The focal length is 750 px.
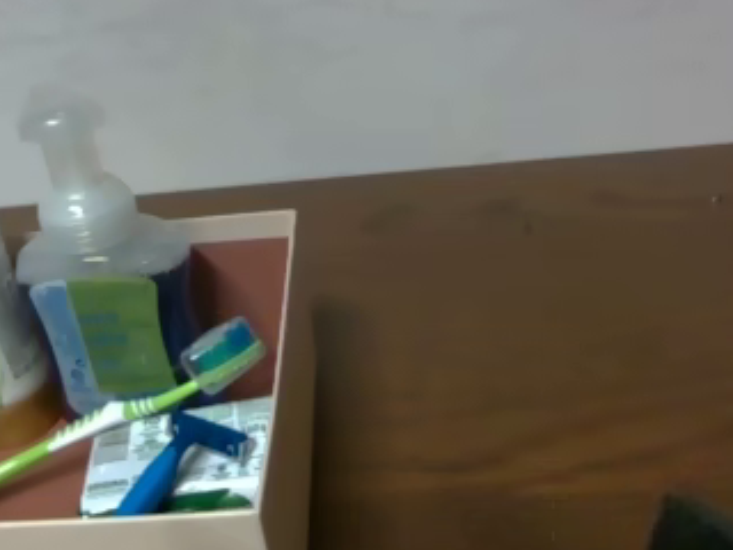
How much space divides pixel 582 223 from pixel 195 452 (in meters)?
0.319

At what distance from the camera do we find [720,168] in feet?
1.880

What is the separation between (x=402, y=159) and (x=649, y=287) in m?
0.242

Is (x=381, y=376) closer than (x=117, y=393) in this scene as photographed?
No

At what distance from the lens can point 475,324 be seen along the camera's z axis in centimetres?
42.0

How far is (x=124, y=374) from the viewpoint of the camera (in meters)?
0.330

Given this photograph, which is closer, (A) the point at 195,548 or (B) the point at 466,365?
(A) the point at 195,548

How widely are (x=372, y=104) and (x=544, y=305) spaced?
0.241 m

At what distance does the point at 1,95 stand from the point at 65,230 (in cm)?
35.4

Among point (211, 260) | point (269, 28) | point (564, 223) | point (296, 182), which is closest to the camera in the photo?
point (211, 260)

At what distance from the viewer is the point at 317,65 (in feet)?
1.886

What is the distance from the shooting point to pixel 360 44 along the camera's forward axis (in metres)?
0.568

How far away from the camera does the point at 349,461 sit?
0.336 meters

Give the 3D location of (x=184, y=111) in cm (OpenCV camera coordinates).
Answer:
(-14.8, -13.3, 59.0)

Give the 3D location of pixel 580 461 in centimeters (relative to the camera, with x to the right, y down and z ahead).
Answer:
(9.0, 8.0, 32.9)

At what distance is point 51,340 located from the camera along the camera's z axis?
1.058ft

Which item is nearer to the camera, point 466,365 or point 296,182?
point 466,365

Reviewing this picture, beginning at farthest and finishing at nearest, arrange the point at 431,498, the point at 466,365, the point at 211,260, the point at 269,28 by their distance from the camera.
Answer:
the point at 269,28 > the point at 466,365 > the point at 211,260 > the point at 431,498

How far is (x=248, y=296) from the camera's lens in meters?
0.376

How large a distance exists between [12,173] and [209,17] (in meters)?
0.223

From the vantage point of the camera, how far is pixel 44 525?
0.194m

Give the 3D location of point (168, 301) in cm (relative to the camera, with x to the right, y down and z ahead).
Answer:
(-8.7, 1.2, 31.8)

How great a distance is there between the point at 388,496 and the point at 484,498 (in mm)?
40
